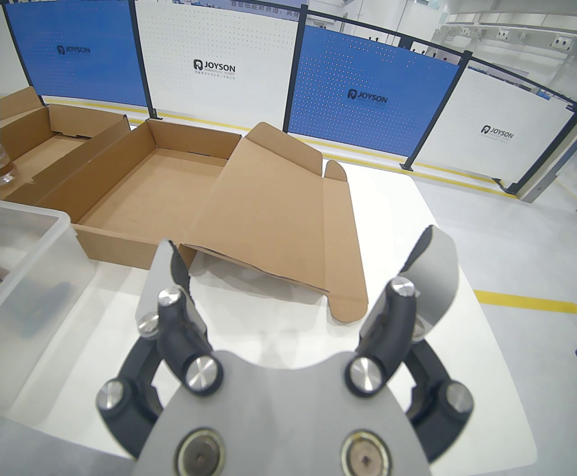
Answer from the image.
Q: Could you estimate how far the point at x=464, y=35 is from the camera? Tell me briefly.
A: From where the picture was taken, the point at x=464, y=35 is about 2207 mm away.
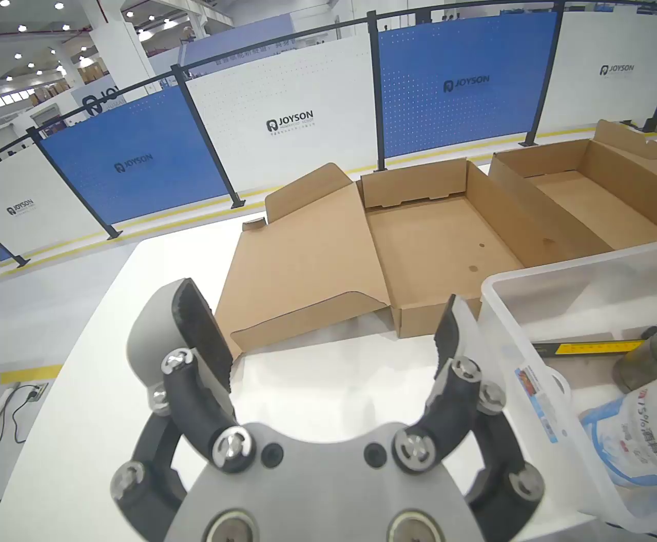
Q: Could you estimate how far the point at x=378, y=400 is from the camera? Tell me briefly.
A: From where the picture was taken, the point at x=378, y=400 is about 267 mm away.
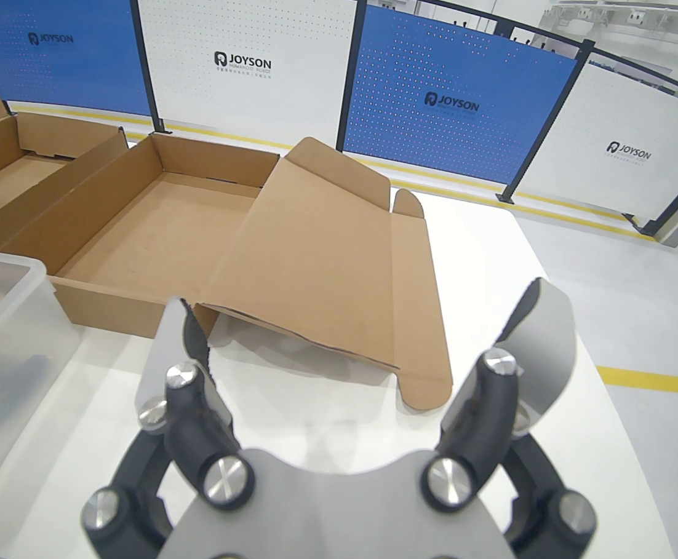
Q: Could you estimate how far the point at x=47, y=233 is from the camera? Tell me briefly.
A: From where the picture was taken, the point at x=47, y=233 is about 313 mm away.
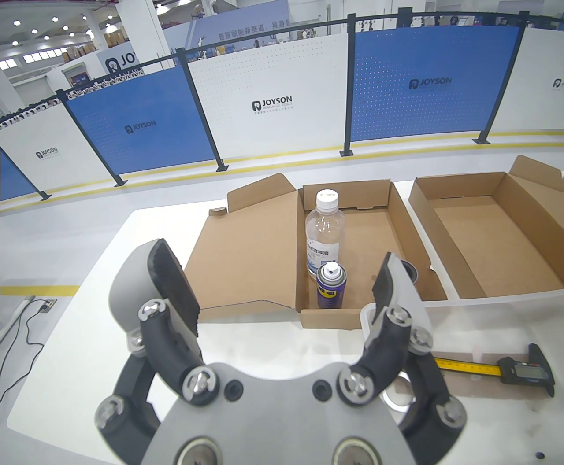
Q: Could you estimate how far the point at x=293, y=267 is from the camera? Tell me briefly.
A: From where the picture was taken, the point at x=293, y=267 is about 364 mm away.
